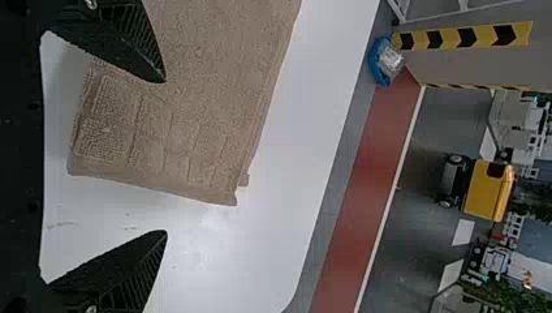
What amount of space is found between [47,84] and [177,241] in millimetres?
167

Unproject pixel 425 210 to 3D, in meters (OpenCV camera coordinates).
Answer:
(1.869, 0.714, 3.629)

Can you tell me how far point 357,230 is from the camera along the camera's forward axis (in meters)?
2.347

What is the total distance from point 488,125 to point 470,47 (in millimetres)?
4653

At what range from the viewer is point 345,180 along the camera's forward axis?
6.725ft

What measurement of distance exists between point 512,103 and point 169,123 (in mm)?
6537

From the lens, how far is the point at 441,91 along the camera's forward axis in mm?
3162

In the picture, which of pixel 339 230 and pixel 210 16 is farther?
pixel 339 230

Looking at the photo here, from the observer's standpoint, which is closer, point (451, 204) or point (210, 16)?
point (210, 16)

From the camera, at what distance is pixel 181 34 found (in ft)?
0.736

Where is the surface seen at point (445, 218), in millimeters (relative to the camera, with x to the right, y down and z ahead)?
(2702, 1029, 4577)

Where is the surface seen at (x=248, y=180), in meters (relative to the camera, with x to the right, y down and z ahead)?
(-0.034, 0.027, 0.304)

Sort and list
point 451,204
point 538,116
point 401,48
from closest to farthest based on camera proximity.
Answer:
point 401,48 < point 451,204 < point 538,116

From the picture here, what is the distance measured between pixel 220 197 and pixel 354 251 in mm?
2375

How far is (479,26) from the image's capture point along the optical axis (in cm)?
170.4

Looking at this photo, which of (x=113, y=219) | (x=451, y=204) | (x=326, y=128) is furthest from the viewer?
(x=451, y=204)

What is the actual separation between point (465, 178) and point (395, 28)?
106.56 inches

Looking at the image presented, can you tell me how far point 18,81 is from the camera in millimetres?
88

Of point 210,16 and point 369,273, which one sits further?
point 369,273

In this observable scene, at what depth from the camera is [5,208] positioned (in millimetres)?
86

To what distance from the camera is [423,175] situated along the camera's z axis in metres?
3.309

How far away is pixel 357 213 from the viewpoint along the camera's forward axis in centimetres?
228.3

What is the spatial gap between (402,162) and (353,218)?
35.74 inches
